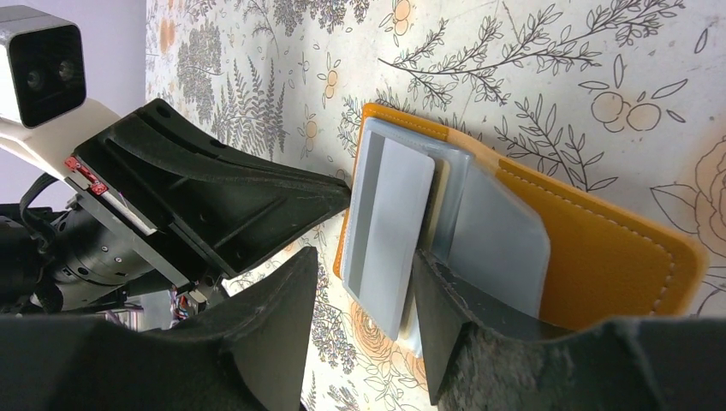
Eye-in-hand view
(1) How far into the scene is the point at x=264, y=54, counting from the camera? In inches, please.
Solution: 11.1
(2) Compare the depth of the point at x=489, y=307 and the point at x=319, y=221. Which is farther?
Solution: point at x=319, y=221
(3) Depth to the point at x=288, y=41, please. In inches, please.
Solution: 10.0
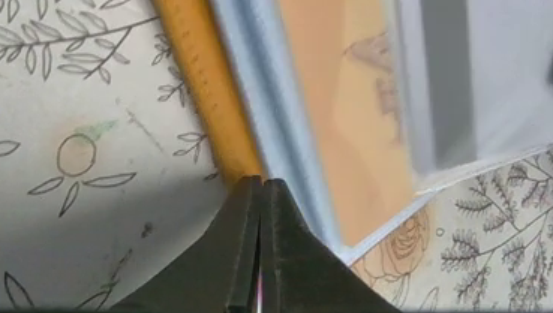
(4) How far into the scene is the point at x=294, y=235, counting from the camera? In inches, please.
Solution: 4.2
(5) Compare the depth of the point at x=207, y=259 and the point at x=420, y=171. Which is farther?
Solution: point at x=420, y=171
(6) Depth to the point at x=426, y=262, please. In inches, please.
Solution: 8.4
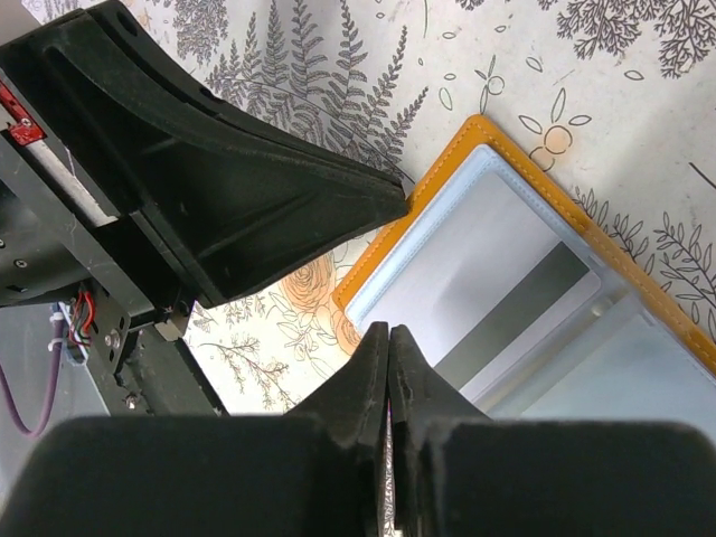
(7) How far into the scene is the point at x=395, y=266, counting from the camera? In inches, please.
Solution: 7.9
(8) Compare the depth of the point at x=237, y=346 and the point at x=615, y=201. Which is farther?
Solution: point at x=237, y=346
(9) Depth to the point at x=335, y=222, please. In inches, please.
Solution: 7.4
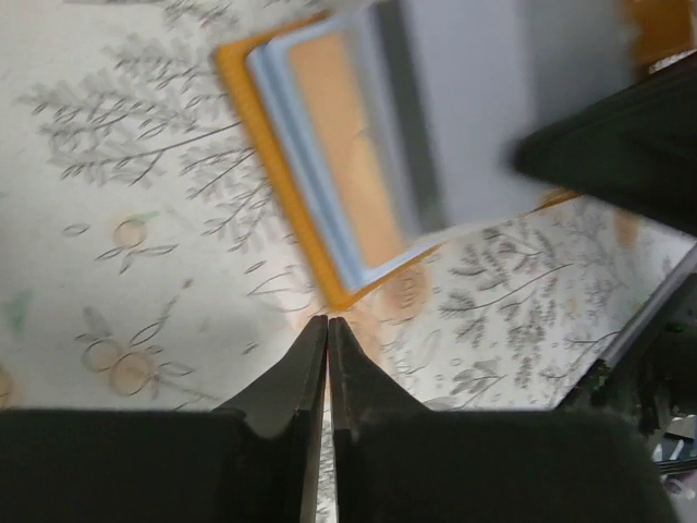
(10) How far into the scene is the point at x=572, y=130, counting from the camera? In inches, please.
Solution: 6.3
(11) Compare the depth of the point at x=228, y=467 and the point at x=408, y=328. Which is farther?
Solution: point at x=408, y=328
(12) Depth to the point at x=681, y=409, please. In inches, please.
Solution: 13.0
